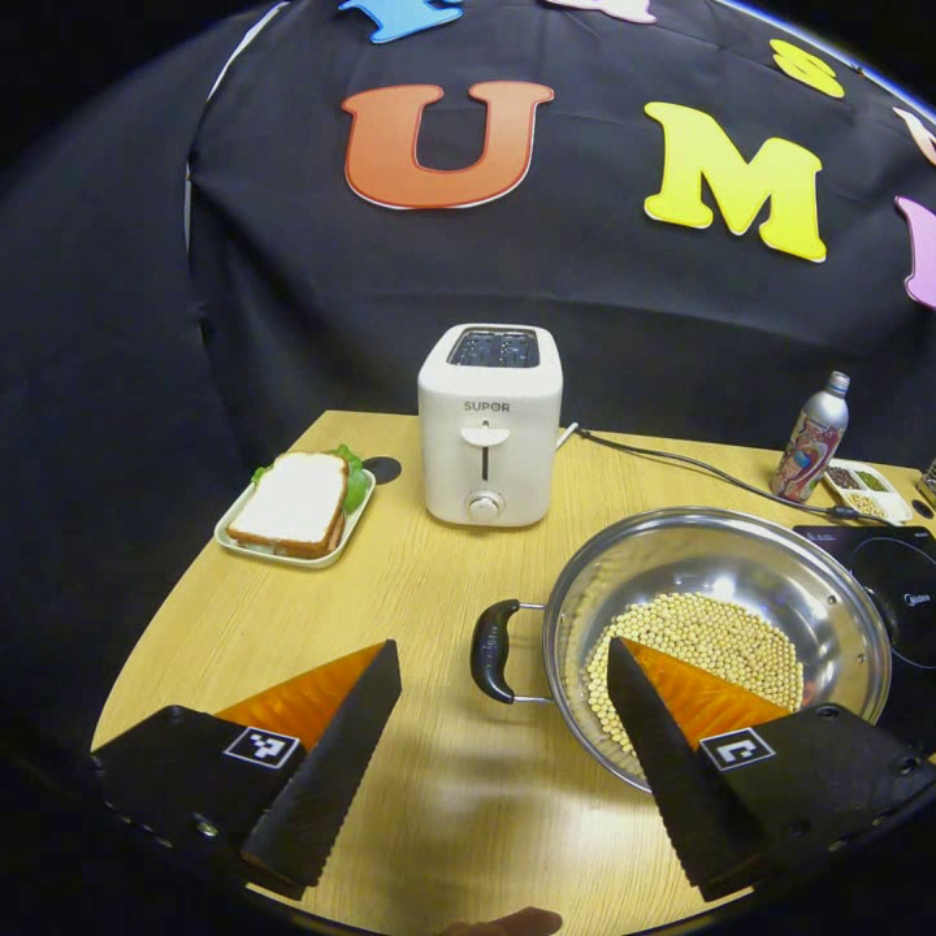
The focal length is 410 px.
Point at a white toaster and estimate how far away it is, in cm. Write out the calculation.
Pixel: (493, 378)
Edge pixels: (420, 425), (558, 425)
Size in pixels = 558 - 420 = 138 px
Physical size: about 11.3 cm
Depth = focal length * physical size / size in pixels = 410 * 11.3 / 138 = 33.6 cm
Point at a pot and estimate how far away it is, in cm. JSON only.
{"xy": [706, 550], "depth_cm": 31.4}
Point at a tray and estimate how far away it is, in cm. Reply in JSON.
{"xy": [226, 541], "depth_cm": 30.9}
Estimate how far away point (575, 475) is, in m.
0.470
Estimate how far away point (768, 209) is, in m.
0.446
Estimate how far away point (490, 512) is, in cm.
35.6
